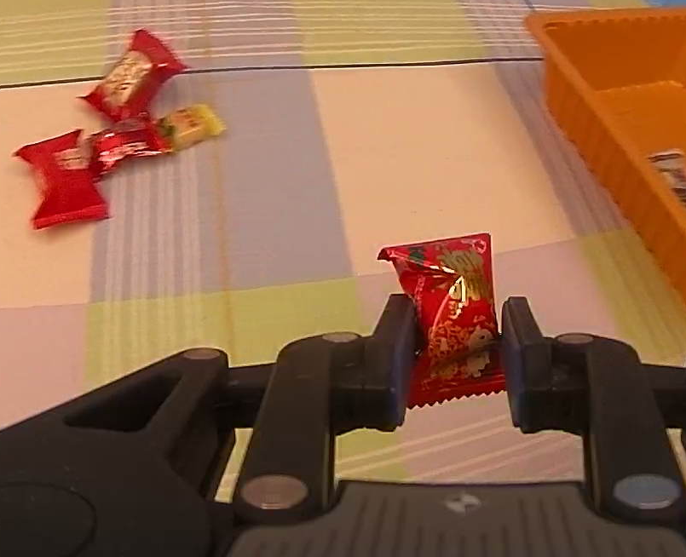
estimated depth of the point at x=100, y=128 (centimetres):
38.9
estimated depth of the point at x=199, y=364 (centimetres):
10.3
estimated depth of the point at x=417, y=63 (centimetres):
46.2
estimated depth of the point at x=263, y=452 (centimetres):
7.6
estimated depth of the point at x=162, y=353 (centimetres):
31.8
